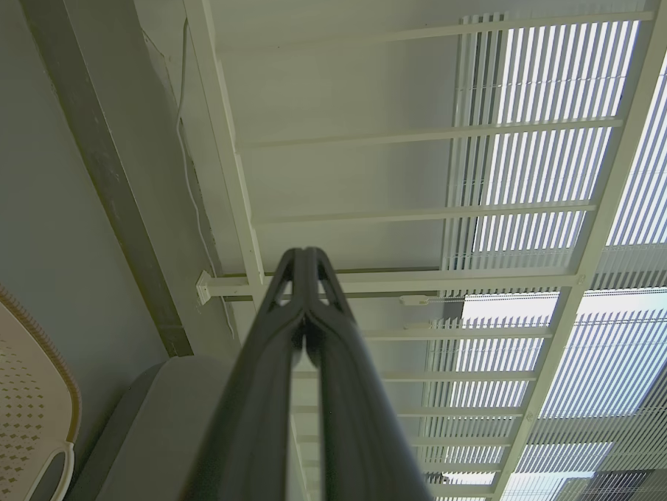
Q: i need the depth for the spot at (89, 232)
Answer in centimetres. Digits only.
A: 62.5
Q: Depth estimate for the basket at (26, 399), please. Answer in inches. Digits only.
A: 15.8
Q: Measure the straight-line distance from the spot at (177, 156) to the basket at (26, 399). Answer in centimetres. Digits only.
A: 62.6
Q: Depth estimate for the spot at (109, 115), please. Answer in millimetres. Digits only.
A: 588
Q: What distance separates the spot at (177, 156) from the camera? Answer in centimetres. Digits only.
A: 85.8
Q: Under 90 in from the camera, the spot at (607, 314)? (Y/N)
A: Y
